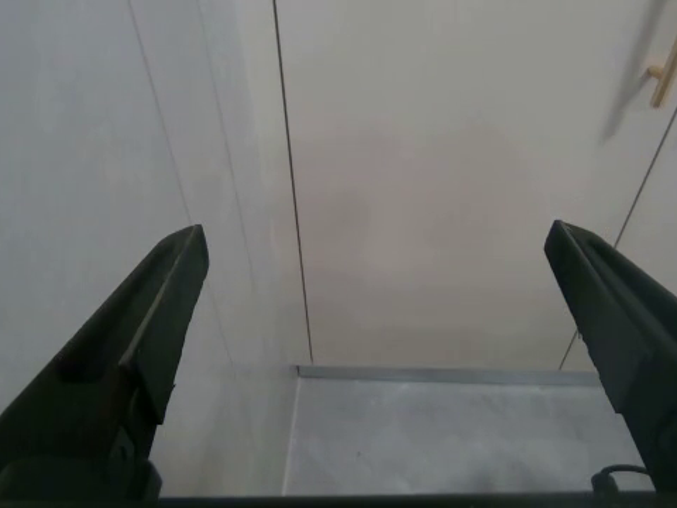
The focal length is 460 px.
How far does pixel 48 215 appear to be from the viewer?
17.8cm

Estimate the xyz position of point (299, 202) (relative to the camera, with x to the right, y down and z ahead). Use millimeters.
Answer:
(-47, -61, 549)

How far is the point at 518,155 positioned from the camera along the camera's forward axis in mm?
497

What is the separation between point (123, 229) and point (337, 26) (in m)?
0.29

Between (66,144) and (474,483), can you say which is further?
(474,483)

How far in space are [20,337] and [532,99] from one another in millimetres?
463

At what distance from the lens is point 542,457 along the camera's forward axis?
2.349ft

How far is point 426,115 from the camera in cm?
47.2

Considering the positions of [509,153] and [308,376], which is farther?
[308,376]

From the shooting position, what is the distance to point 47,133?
0.582 ft

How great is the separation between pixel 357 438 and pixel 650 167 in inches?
21.92

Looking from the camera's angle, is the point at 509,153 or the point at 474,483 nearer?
the point at 509,153

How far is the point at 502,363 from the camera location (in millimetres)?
745

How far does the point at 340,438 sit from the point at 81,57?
0.67 m

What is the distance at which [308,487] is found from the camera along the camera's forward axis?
67.7 centimetres

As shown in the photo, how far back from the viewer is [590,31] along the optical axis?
41.1 cm

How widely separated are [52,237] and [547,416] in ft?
2.64

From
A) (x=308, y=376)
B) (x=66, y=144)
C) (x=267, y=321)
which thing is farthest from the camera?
(x=308, y=376)

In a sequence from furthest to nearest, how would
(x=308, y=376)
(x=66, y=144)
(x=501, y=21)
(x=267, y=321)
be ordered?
1. (x=308, y=376)
2. (x=267, y=321)
3. (x=501, y=21)
4. (x=66, y=144)

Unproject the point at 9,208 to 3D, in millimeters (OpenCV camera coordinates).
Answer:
(-114, -16, 159)

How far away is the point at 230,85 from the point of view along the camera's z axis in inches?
16.09

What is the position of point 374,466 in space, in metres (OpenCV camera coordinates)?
(0.055, 0.328, 0.701)

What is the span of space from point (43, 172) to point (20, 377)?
0.08 meters
